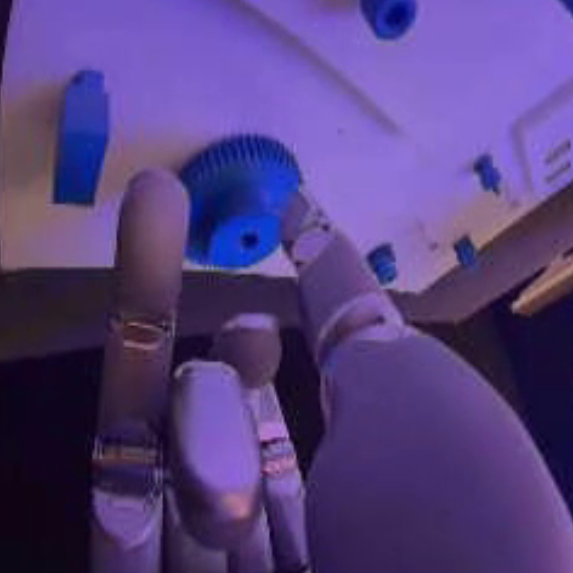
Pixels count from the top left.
Camera-wise, pixel (x=183, y=57) or the gear seen at (x=241, y=200), which is closer? Pixel (x=183, y=57)
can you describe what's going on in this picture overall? a robotic hand is reaching up to a pale board and has its fingers around a blue toothed gear. several other blue parts are on the board, including an upright block on the left and some small pieces on the right. the area below the board is mostly dark.
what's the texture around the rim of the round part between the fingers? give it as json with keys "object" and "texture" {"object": "blue gear", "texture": "ridged with evenly spaced teeth"}
What's the depth of pixel (x=564, y=149) in this frame, in cm? No need to be exact. 18 cm
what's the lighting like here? it's dim with a strong purple tint over everything.
